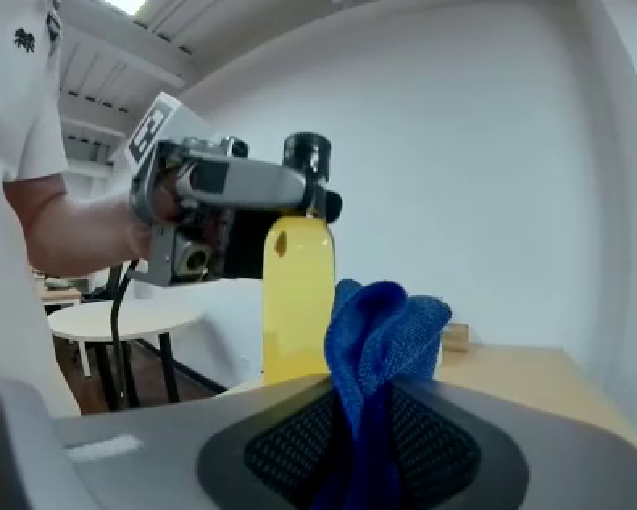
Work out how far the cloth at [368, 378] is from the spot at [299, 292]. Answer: approximately 5.6 cm
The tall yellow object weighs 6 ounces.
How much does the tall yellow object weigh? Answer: The tall yellow object weighs 6 ounces.
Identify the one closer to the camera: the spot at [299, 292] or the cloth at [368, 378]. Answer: the cloth
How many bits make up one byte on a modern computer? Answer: One byte is made up of eight bits.
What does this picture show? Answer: A gripper at the bottom holds a blue cloth near a tall yellow object, while a person in a white shirt works another gripping device at the left.
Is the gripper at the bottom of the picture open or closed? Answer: Closed, pinching something
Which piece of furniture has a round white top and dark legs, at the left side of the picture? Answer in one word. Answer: Table
